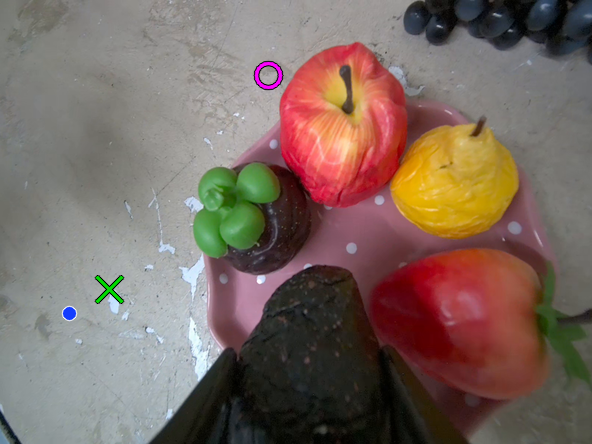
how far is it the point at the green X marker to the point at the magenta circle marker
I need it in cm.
21.3 centimeters.
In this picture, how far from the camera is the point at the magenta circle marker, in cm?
21.3 centimeters.
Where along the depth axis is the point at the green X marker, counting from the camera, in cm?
21.2 centimeters.
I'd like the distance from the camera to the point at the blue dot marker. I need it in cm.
21.8 centimeters.
